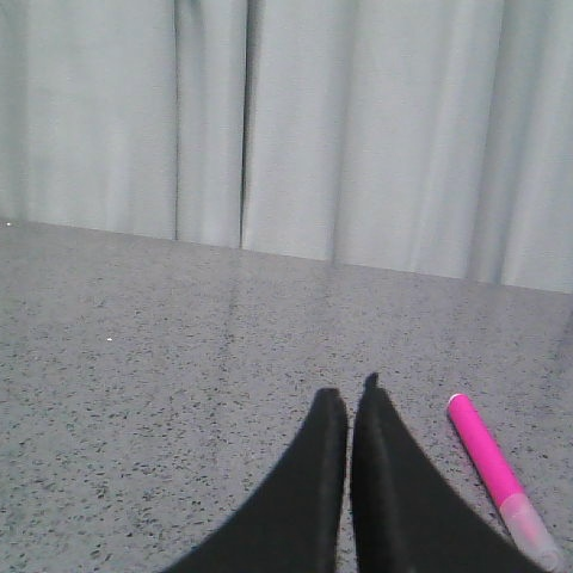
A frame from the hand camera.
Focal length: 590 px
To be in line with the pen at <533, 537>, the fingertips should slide 8.0 cm right.
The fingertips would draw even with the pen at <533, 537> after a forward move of 10.2 cm.
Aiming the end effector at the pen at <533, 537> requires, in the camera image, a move down.
